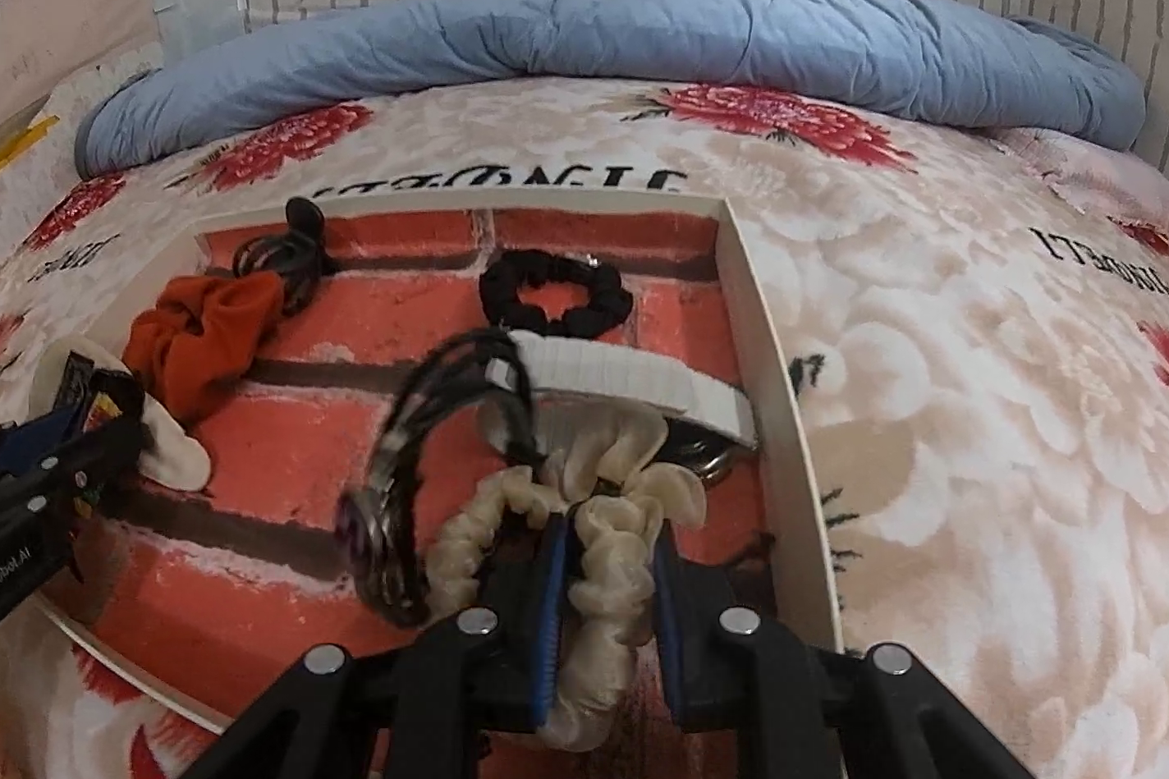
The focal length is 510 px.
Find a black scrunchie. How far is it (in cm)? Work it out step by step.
Position in the image: (519, 271)
Edge pixels: (479, 281), (632, 309)
Span in the image = sqrt((632 - 479)**2 + (309 - 281)**2) = 156 px
Actual span ~ 6.6 cm
Depth = focal length * actual span / span in the image = 510 * 6.6 / 156 = 21.6 cm
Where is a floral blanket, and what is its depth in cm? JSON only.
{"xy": [1024, 382], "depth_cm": 17.8}
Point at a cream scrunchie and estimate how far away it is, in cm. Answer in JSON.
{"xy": [614, 445], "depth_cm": 14.0}
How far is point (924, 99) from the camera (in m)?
0.492
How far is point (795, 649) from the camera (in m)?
0.068
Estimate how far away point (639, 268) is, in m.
0.238
